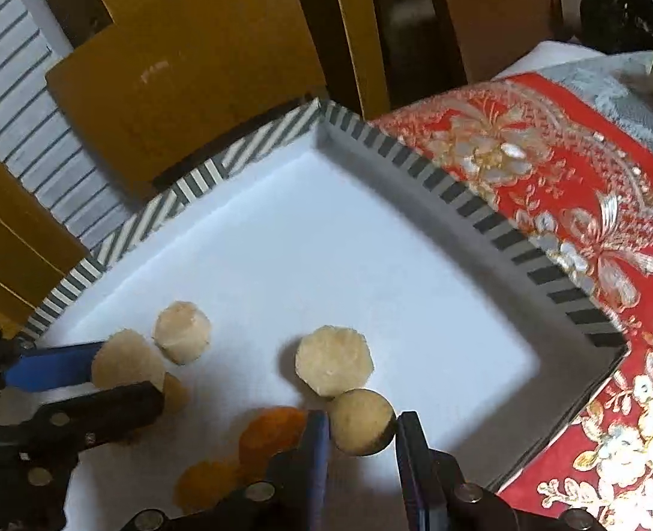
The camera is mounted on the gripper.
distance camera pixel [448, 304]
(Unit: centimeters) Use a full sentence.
Measured from the camera, pixel [448, 304] is 16.5 cm away.
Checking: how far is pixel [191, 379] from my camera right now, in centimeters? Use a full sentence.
The distance from the camera to pixel [191, 379] is 17.5 cm.
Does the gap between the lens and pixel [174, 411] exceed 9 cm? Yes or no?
Yes.
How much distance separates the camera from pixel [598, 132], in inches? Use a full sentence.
The depth of pixel [598, 132] is 8.5 in.
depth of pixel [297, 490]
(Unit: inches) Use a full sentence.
Looking through the camera, pixel [297, 490] is about 2.9 in away.
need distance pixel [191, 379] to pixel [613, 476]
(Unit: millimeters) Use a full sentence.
The distance from pixel [191, 379] to pixel [613, 476] is 209 mm.
